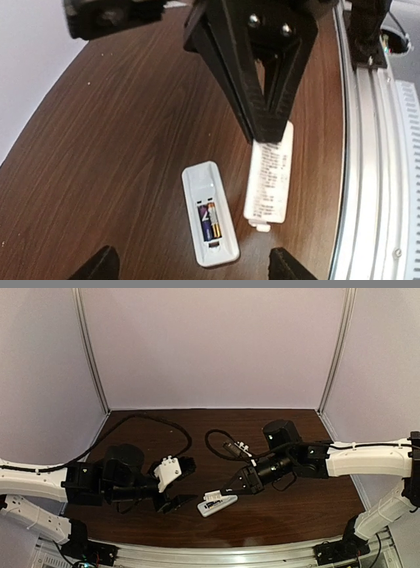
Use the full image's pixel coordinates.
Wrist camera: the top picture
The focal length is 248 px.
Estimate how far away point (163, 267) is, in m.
0.275
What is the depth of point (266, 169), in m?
0.119
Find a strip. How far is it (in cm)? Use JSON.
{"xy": [270, 184], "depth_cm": 11.8}
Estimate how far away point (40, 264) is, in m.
0.319
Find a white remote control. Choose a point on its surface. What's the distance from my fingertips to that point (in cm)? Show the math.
Where the fingertips would meet: at (193, 261), depth ≈ 9.3 cm
White remote control: at (208, 198), depth ≈ 29.1 cm
Forward = object depth − fingertip depth = 29.1 − 9.3 = 19.8 cm
Right of the fingertips ≈ 2.0 cm
Down from the fingertips ≈ 2.6 cm
Distance = √(forward² + right² + down²) = √(19.8² + 2.0² + 2.6²) = 20.1 cm
